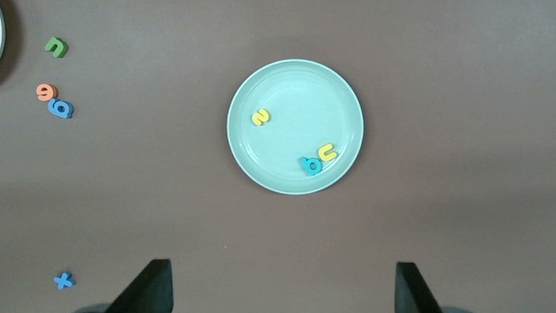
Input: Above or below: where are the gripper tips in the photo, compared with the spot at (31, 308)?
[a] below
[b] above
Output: b
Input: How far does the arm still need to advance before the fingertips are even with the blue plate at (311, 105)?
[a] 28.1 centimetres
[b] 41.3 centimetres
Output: b
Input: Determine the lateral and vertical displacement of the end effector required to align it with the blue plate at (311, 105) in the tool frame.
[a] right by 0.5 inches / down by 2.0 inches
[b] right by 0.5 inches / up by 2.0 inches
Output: b
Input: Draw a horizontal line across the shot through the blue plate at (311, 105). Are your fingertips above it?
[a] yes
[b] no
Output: b
